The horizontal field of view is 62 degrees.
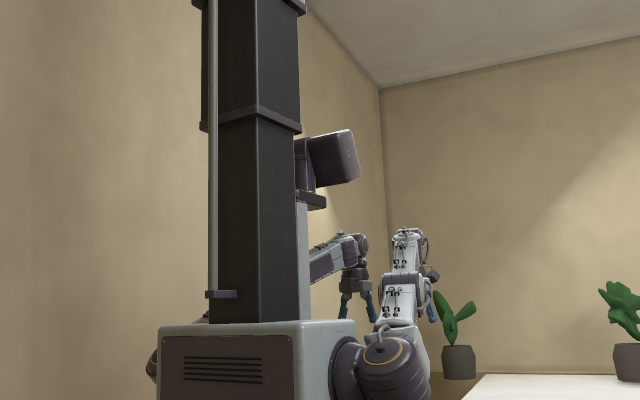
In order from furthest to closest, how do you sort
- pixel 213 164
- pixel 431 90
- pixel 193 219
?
1. pixel 431 90
2. pixel 193 219
3. pixel 213 164

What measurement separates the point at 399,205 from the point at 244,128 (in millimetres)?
3047

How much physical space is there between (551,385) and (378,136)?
2001 mm

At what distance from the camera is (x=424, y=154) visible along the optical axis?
12.528 ft

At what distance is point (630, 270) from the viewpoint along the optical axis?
3.178 meters

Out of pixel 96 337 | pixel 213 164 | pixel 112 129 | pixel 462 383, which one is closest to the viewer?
pixel 213 164

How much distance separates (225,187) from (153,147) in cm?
84.1

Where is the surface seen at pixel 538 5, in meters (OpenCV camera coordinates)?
(1.232, -1.096, 2.987)

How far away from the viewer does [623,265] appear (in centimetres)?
319.7

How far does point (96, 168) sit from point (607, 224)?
3021 millimetres

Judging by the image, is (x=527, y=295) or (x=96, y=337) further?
(x=527, y=295)

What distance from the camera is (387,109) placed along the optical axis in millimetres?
3995

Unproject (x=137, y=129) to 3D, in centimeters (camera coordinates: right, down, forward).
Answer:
(-54.0, -20.9, 156.7)

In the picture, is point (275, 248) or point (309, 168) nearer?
point (275, 248)

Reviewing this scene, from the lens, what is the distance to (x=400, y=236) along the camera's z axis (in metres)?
1.181

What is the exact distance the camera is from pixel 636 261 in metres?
3.173

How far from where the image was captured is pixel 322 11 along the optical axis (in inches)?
116.47

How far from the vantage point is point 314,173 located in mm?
1052

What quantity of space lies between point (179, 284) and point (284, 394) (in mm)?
1017

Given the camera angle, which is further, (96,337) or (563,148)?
(563,148)

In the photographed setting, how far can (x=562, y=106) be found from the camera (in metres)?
3.490

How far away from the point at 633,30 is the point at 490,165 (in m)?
1.186

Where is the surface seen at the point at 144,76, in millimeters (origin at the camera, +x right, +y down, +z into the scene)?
(-538, -378, 1623)
